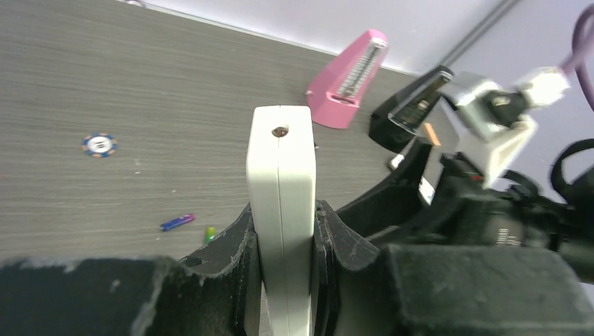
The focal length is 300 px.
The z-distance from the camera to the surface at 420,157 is 260 mm.
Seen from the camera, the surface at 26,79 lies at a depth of 427 mm.
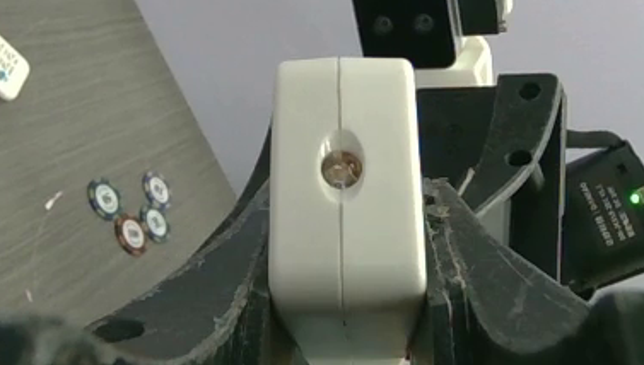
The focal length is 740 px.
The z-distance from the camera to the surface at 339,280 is 94 mm.
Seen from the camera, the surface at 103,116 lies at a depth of 726 mm.
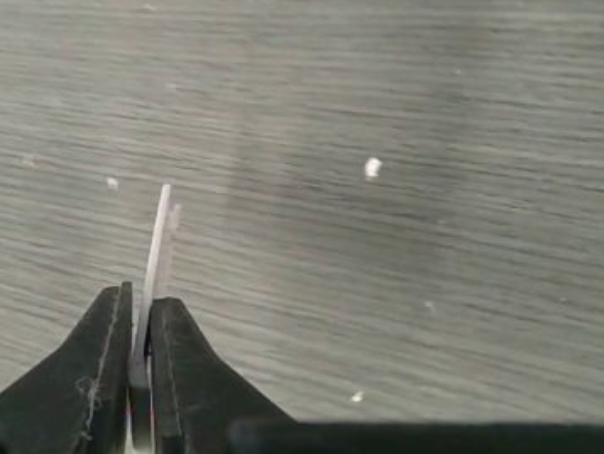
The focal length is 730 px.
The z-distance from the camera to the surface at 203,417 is 83 mm.
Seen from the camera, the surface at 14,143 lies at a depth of 233 mm.
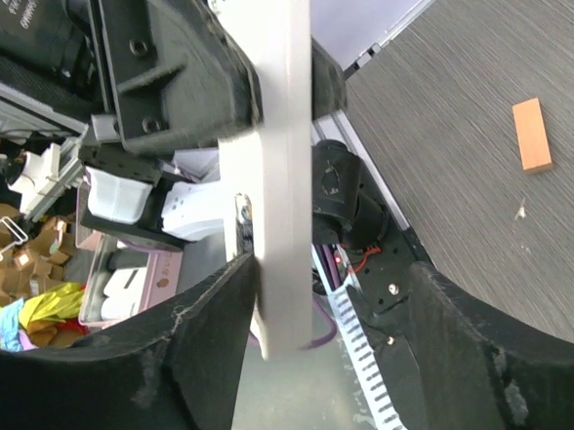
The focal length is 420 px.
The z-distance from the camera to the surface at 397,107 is 526 mm.
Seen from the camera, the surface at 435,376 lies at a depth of 105 mm.
